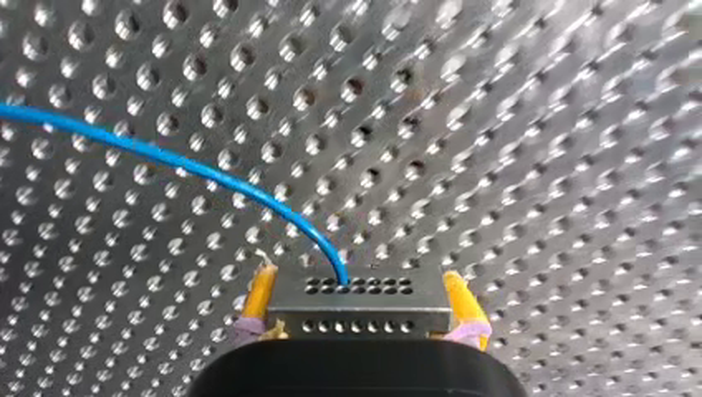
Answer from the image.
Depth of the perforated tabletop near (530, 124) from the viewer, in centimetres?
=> I'd say 19.4 cm.
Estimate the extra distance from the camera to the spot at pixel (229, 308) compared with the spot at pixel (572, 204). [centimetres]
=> 4.1 cm behind.
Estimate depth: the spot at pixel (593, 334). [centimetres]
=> Roughly 24.7 cm from the viewpoint.
